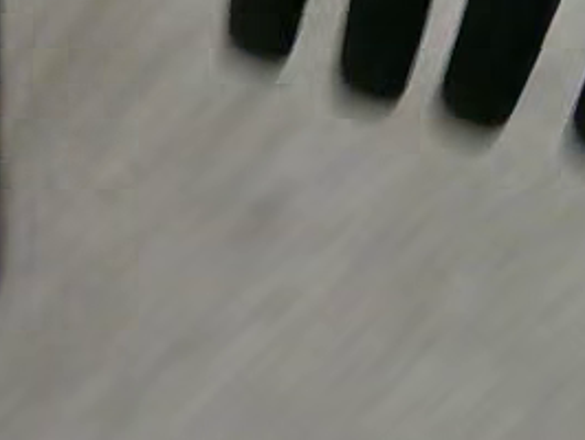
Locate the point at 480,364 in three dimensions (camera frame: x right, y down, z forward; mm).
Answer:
(121, 94, 558)

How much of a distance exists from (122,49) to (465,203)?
0.855 feet

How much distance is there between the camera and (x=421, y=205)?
22.95 inches

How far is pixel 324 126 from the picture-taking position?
0.598 m

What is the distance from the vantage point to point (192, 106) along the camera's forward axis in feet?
1.987

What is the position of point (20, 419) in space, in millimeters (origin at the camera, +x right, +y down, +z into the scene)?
(-181, 132, 564)

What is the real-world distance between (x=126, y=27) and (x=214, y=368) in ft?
0.815

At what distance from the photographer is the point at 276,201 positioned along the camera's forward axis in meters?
0.588

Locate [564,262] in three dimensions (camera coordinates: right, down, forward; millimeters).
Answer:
(177, 29, 570)

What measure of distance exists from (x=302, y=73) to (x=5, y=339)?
0.891 ft

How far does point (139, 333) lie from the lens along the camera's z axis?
57.3 centimetres

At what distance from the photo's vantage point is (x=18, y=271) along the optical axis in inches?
23.08

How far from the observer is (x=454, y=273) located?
57.2 cm

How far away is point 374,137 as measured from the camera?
59.5 cm

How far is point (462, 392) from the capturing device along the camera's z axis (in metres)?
0.555

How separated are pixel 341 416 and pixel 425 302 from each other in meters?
0.093

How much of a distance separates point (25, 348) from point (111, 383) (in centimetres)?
6.4

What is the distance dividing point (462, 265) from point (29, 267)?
0.955ft
